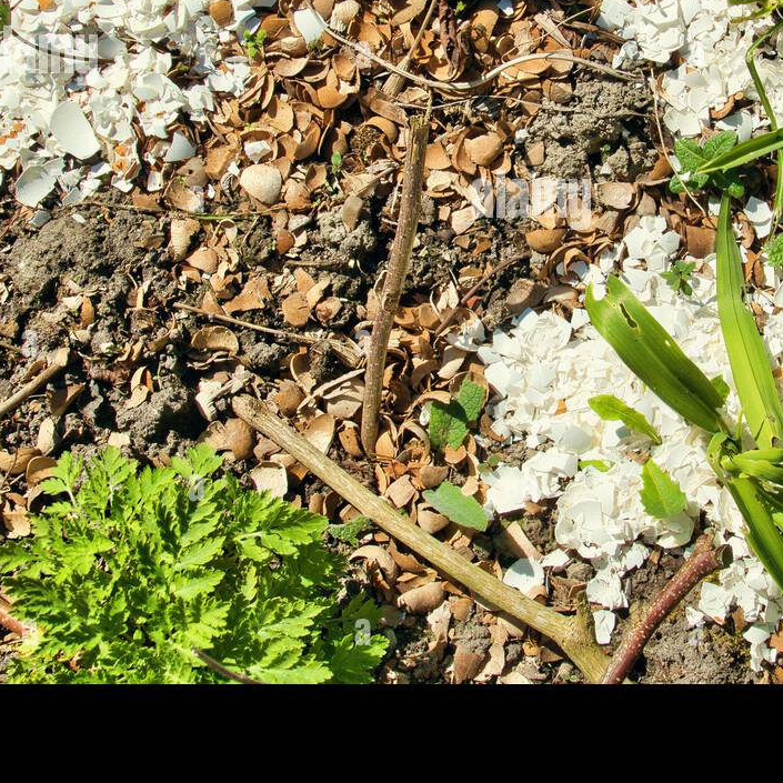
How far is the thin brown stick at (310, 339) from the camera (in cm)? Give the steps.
Endpoints: (175, 302), (361, 362)
Real span ≈ 8.7 cm
Span in the image = √((361 - 175)² + (362 - 302)²) = 195 px
Focal length ≈ 1520 px
Distance from the camera = focal length × real span / span in the image = 1520 × 8.7 / 195 = 67.8 cm
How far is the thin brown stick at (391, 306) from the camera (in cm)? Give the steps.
Endpoints: (425, 115), (363, 450)
Real span ≈ 14.5 cm
Span in the image = √((425 - 363)² + (450 - 115)²) = 341 px
Distance from the camera = focal length × real span / span in the image = 1520 × 14.5 / 341 = 64.6 cm
